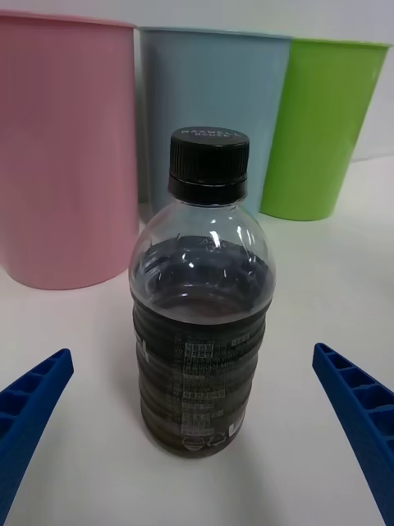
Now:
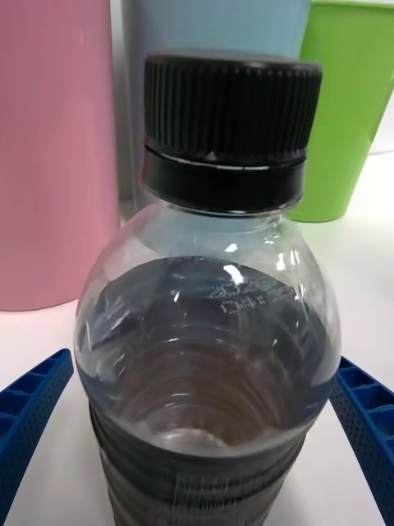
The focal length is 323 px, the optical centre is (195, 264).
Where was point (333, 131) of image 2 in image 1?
[318, 141]
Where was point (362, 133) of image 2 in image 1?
[343, 142]
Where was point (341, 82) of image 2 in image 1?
[322, 101]
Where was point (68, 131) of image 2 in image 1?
[106, 151]
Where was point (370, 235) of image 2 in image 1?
[354, 229]
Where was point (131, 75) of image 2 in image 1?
[149, 103]
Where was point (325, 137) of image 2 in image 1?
[311, 146]
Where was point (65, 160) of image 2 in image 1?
[103, 173]
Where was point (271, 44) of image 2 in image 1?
[259, 79]
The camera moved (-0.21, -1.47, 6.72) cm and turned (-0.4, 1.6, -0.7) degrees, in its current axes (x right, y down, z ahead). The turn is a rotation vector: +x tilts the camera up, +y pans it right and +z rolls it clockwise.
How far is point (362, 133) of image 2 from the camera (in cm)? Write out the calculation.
Same point in image 1: (343, 142)
Lens distortion: small
With the camera's turn undone = (343, 142) rotated by (0.4, -1.6, 0.7) degrees = (334, 143)
Parallax in x = 334 − 362 = -28 px
Pixels from centre = 334 − 195 = 139 px
Depth = (focal length × move right − pixels from centre × move ahead) ÷ parallax = (323 × (-0.21) − 139 × 6.72) ÷ (-28) = (-67.83 − 934.08) ÷ (-28) = -1001.91 ÷ (-28) = 35.8 cm
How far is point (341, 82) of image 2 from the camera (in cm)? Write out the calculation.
Same point in image 1: (322, 101)
Lens distortion: small
With the camera's turn undone = (322, 101) rotated by (0.4, -1.6, 0.7) degrees = (314, 101)
Parallax in x = 314 − 341 = -27 px
Pixels from centre = 314 − 195 = 119 px
Depth = (focal length × move right − pixels from centre × move ahead) ÷ parallax = (323 × (-0.21) − 119 × 6.72) ÷ (-27) = (-67.83 − 799.68) ÷ (-27) = -867.51 ÷ (-27) = 32.1 cm
